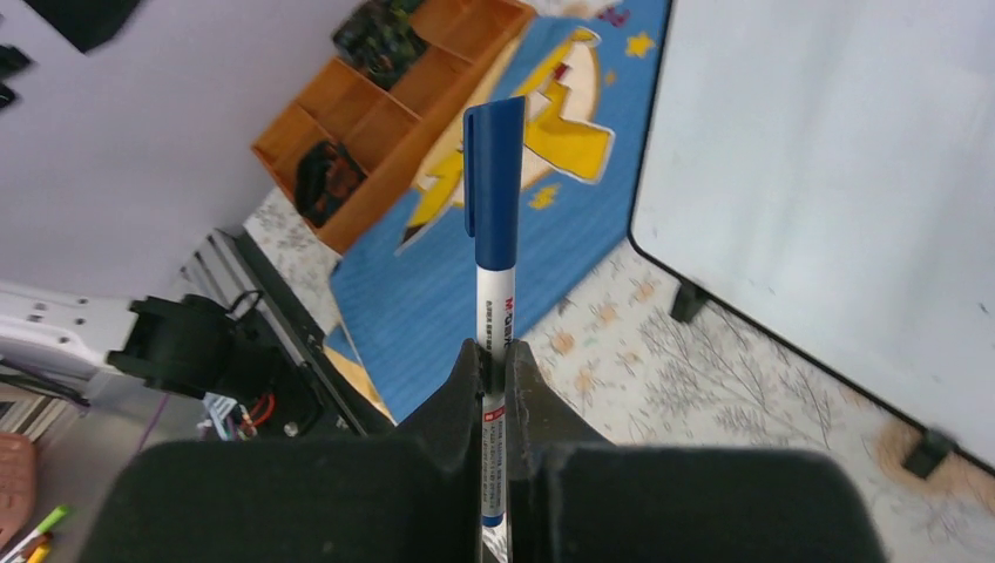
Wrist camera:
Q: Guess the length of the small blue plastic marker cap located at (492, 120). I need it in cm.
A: Best guess, 3.9 centimeters.
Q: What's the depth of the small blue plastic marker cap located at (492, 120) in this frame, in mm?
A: Maybe 111 millimeters.
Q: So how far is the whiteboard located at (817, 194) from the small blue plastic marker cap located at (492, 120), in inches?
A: Roughly 8.9 inches.
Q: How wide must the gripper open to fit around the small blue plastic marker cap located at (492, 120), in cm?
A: About 1.4 centimeters.
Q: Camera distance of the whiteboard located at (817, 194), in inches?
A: Around 10.4 inches.
